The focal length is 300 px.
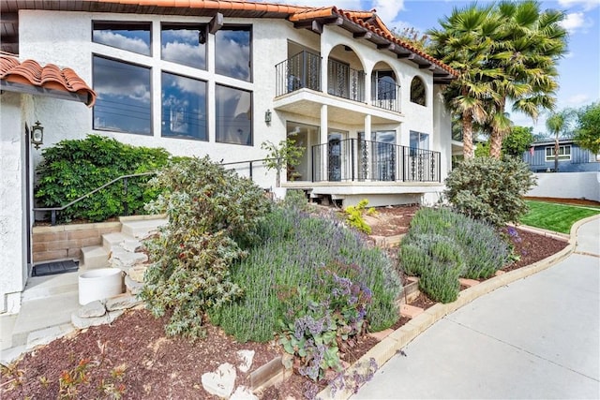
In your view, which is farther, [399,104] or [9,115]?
[399,104]

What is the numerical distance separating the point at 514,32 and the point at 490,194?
10132 mm

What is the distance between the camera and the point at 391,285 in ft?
13.1

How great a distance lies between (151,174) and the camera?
6.67 meters

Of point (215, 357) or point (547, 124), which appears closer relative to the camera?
point (215, 357)

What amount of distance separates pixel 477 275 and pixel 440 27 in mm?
13561

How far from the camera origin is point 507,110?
14.0 meters

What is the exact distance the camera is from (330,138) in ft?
41.7

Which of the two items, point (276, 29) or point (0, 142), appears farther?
point (276, 29)

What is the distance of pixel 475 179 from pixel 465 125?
8107 mm

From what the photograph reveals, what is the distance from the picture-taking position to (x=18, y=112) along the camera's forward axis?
3.84 metres

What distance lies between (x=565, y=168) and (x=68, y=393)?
39.9 metres

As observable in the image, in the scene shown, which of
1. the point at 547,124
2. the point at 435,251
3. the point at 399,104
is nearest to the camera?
the point at 435,251

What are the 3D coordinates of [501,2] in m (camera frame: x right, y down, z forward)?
(8.95, -8.80, 13.38)

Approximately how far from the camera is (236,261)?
11.9 ft

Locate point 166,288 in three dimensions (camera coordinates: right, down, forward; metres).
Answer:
(-1.37, 0.90, 3.08)

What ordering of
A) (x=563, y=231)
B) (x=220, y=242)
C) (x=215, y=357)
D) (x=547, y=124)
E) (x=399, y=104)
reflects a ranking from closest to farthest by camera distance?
(x=215, y=357) < (x=220, y=242) < (x=563, y=231) < (x=399, y=104) < (x=547, y=124)

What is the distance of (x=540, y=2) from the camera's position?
12.8m

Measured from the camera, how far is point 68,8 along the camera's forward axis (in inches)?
259

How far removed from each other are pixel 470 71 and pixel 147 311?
15.3 meters

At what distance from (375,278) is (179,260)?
2.38 metres

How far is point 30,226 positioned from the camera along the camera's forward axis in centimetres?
490

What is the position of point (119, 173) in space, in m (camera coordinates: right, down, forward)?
(-3.87, -0.56, 6.45)
